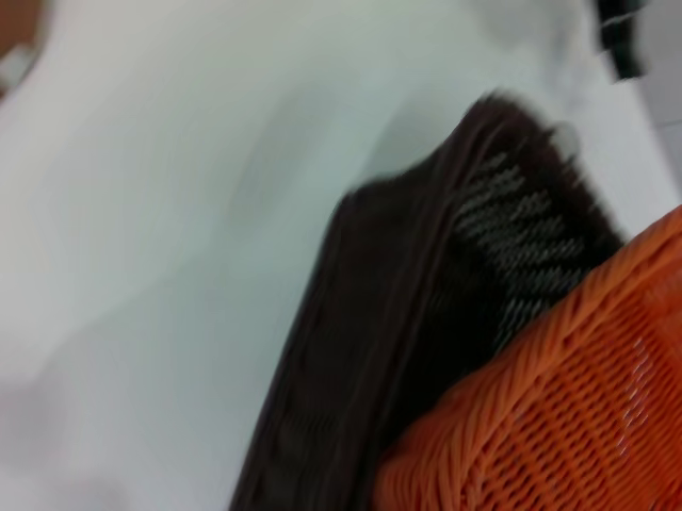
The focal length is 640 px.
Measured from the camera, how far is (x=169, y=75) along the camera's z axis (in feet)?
0.971

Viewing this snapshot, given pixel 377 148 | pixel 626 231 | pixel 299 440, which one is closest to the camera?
pixel 299 440

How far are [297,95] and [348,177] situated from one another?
0.178 ft

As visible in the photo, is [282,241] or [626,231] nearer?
[282,241]

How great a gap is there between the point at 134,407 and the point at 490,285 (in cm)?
24.0

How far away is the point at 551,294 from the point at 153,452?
0.261 meters

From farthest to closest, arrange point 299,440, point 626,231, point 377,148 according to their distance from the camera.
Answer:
point 626,231
point 377,148
point 299,440

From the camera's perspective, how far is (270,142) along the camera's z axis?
0.333 m

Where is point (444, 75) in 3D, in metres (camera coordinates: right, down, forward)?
(0.065, -0.123, 0.438)

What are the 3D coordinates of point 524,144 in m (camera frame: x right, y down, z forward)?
(0.096, -0.061, 0.351)

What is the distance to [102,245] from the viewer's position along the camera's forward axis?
0.270 metres

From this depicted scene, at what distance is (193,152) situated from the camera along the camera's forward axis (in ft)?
0.990

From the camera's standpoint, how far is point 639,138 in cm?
64.8

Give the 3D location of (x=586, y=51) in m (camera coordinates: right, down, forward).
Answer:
(0.212, -0.183, 0.580)

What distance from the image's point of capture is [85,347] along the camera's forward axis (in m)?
0.264

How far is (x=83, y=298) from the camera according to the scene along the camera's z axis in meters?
0.264

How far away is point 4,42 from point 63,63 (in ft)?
0.076

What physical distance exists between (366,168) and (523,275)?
127 millimetres

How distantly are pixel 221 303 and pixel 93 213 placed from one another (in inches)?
2.82

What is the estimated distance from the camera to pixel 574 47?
56.4 cm

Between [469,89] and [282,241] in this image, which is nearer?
[282,241]

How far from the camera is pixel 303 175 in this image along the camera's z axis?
346mm

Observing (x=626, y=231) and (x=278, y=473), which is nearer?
(x=278, y=473)
